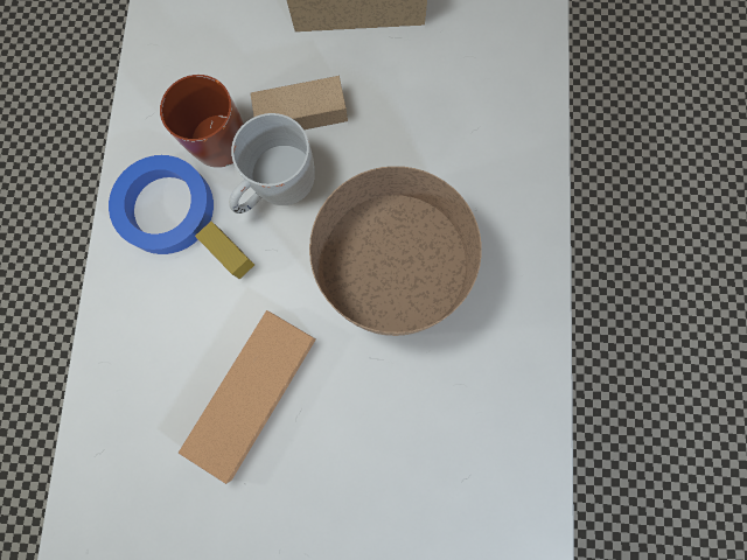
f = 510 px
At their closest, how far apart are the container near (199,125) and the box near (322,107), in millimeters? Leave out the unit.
14

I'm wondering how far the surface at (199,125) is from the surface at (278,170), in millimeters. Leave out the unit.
117

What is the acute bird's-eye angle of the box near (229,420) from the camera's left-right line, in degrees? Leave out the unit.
60

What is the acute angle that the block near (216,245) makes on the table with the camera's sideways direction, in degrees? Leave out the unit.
45

